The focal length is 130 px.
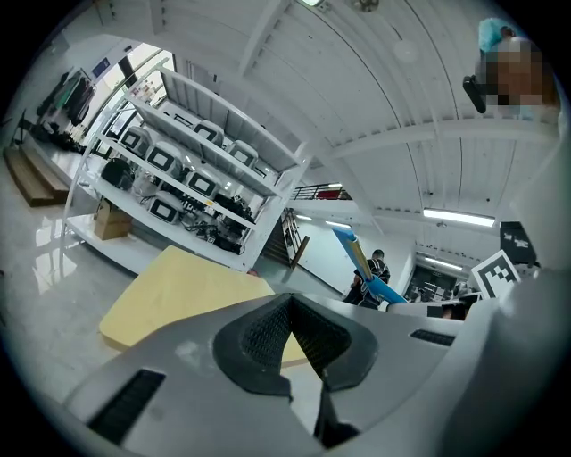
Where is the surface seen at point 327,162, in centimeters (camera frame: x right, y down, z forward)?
(73.3, -118.5, 223.5)

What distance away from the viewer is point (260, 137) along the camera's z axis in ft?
4.13

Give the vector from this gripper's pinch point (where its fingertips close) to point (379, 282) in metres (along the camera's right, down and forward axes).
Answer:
(0.131, 0.027, 0.062)

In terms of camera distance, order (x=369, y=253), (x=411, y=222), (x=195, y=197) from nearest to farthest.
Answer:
(x=195, y=197) → (x=411, y=222) → (x=369, y=253)

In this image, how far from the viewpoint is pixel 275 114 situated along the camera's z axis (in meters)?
1.69

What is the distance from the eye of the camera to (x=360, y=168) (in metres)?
2.26

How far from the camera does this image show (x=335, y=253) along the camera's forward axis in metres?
4.46

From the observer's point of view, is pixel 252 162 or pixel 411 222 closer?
pixel 252 162

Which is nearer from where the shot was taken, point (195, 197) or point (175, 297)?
point (175, 297)

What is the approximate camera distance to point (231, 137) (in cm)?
146.1

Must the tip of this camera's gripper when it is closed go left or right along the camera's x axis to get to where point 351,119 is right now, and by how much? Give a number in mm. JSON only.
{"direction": "right", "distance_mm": 883}

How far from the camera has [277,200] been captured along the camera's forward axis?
1447 mm

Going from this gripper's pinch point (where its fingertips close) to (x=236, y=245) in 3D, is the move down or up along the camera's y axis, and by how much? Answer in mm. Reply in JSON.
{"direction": "down", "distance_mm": 138}

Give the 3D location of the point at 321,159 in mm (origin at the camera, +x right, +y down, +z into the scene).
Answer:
(619, -1244, 2226)

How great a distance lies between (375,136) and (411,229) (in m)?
2.85

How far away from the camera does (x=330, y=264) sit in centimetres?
441.0

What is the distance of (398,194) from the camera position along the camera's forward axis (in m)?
2.20

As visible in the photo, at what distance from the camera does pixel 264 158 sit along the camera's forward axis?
66.12 inches

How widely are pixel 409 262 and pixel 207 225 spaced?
4.74m

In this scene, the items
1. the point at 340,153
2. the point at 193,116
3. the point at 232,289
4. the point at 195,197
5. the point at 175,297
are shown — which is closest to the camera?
the point at 175,297

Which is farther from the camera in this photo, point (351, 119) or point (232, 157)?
point (351, 119)

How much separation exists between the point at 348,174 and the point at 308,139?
108.9 centimetres

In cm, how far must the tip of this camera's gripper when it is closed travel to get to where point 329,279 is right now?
460.6

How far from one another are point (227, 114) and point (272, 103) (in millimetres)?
912

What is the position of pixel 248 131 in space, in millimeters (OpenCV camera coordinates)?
(-409, -1032, 1227)

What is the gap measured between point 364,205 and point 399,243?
175.2 centimetres

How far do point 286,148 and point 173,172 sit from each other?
111.6 centimetres
